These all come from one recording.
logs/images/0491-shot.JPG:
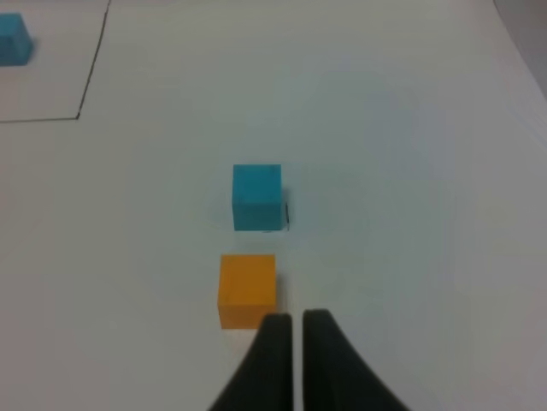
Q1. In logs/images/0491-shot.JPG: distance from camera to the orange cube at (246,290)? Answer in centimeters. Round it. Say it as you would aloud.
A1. Thirty-six centimetres

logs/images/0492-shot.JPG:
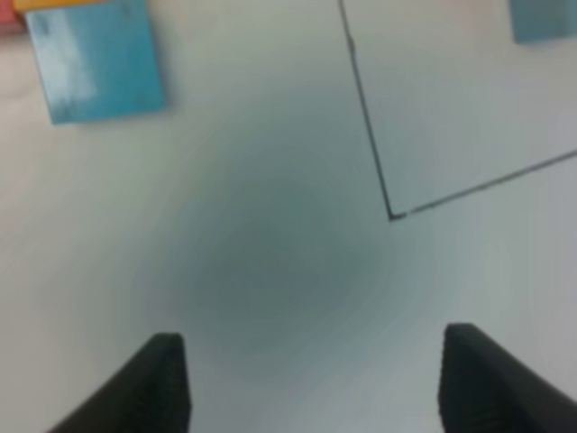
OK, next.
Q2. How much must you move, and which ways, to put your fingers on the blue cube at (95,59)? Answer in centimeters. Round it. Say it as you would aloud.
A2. Left by seven centimetres; up by five centimetres; forward by eleven centimetres

